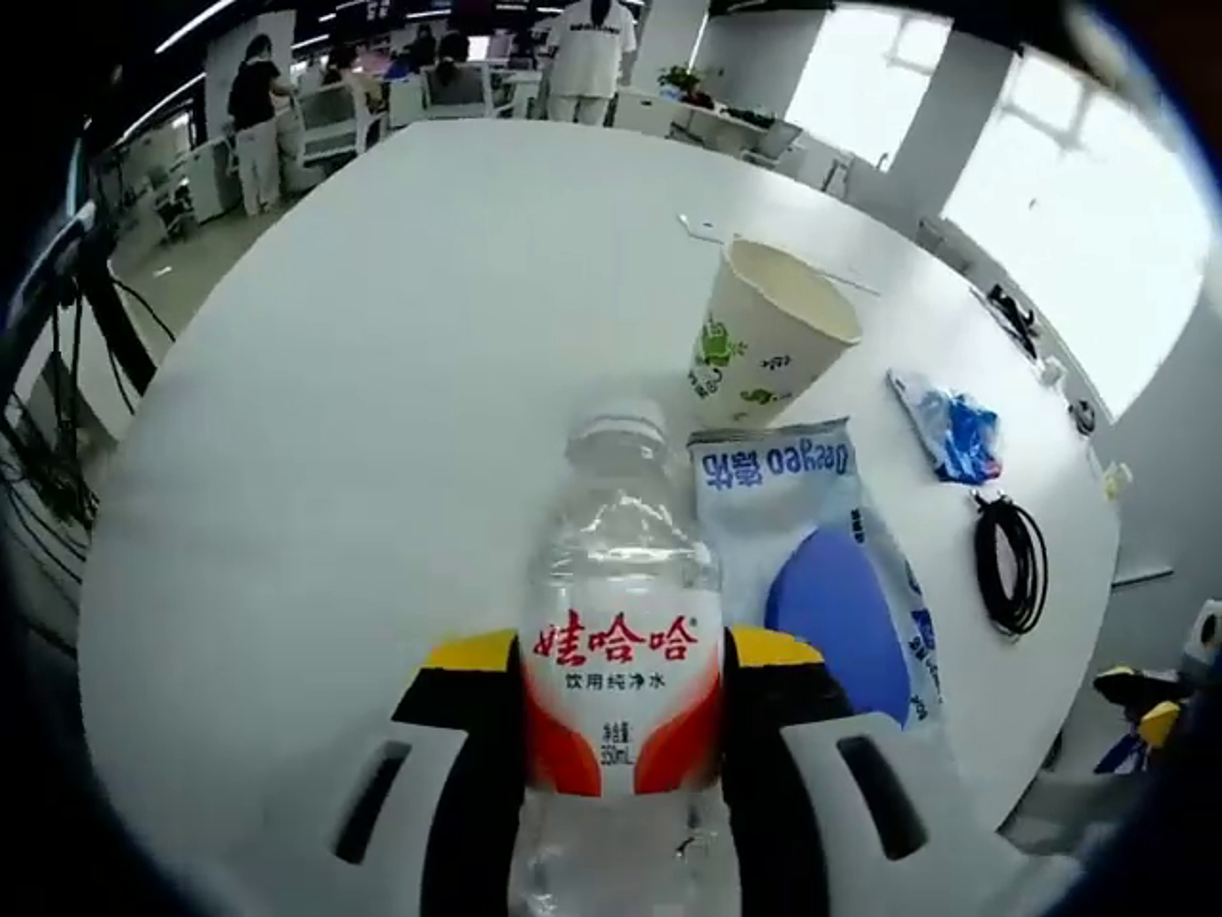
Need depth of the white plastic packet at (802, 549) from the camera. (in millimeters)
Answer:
161
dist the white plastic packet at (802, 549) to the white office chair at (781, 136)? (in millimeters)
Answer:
3377
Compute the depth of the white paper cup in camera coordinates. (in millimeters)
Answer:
144
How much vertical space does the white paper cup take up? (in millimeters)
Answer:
81
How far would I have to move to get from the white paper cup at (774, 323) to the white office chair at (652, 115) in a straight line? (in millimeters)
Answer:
3236
